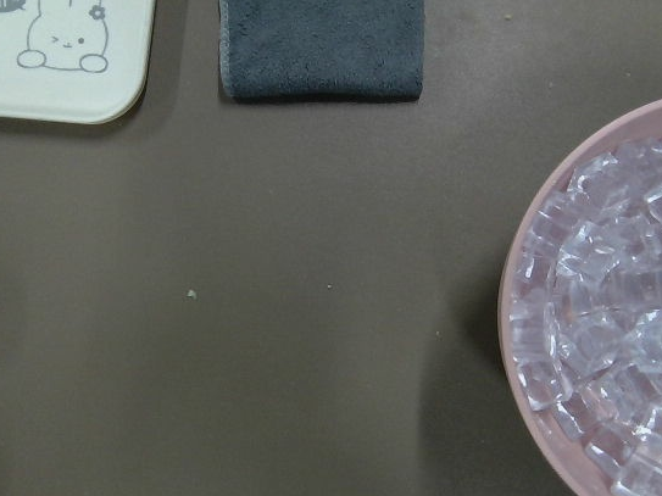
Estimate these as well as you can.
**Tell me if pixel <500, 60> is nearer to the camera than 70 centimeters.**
Yes

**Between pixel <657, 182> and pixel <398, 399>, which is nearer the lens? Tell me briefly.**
Weighing pixel <398, 399> against pixel <657, 182> for camera distance, the nearer is pixel <657, 182>.

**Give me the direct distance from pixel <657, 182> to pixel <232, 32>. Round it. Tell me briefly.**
Pixel <657, 182> and pixel <232, 32> sit about 25 centimeters from each other.

